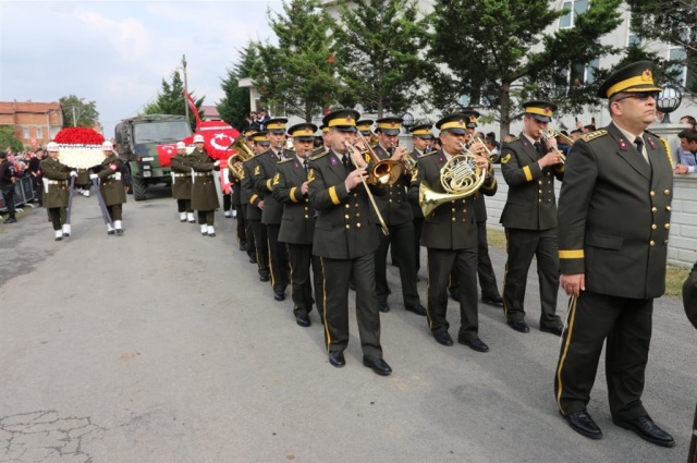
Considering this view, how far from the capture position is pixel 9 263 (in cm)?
894

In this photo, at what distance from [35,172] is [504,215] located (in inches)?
684

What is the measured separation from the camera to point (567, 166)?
3.39 m

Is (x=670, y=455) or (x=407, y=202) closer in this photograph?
(x=670, y=455)

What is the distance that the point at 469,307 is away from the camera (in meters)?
4.90

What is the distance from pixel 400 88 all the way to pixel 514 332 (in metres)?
14.2

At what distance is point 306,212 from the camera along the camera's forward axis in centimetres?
580

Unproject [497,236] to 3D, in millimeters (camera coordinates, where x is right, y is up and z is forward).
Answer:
(2838, -104, 10125)

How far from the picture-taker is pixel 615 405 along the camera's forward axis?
354 centimetres

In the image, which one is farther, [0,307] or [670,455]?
[0,307]

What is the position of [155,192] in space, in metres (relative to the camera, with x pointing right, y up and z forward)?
(-7.32, 1.48, 20.08)

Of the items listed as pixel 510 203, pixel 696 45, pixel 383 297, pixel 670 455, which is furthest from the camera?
pixel 696 45

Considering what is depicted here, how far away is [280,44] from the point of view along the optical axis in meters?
26.5

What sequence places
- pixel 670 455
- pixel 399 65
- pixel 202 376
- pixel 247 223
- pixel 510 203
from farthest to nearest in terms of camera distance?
pixel 399 65 > pixel 247 223 > pixel 510 203 > pixel 202 376 > pixel 670 455

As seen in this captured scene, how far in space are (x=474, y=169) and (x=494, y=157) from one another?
132 centimetres

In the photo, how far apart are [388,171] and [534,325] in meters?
2.48

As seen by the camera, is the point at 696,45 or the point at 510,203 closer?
the point at 510,203

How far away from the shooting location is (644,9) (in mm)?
10562

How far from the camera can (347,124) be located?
440 centimetres

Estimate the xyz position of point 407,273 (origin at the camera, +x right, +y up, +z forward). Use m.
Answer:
(0.69, -0.50, 6.20)

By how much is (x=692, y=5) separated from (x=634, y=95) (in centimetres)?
859

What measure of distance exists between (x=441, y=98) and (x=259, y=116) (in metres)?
11.1

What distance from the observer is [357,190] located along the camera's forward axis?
4539 mm
